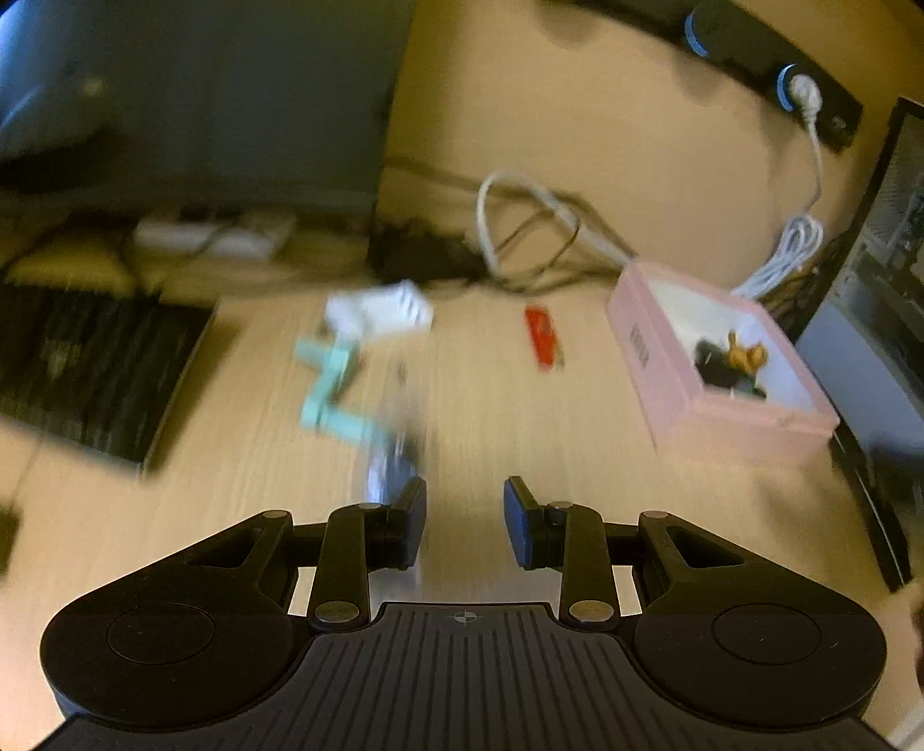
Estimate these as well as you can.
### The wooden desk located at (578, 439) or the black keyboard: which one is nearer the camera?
the black keyboard

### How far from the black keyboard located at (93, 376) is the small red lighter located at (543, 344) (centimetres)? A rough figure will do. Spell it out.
thirty-five centimetres

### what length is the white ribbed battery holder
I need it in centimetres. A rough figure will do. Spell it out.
nine centimetres

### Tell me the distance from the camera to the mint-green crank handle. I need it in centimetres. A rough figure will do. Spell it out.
twenty-seven centimetres

